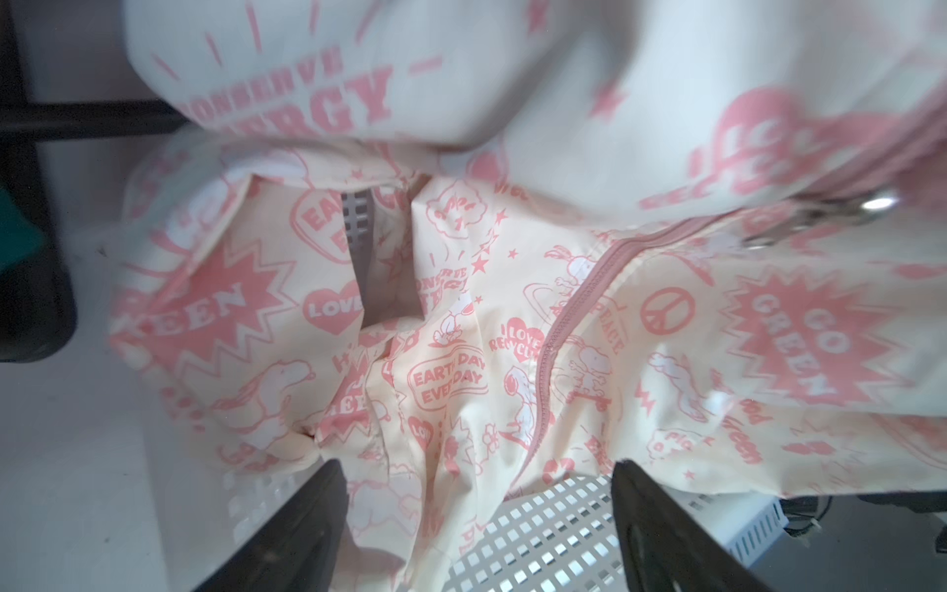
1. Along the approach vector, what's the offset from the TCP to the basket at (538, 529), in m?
0.097 metres
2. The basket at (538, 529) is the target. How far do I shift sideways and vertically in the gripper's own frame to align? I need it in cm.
5.2 centimetres to the right and 19.6 centimetres down
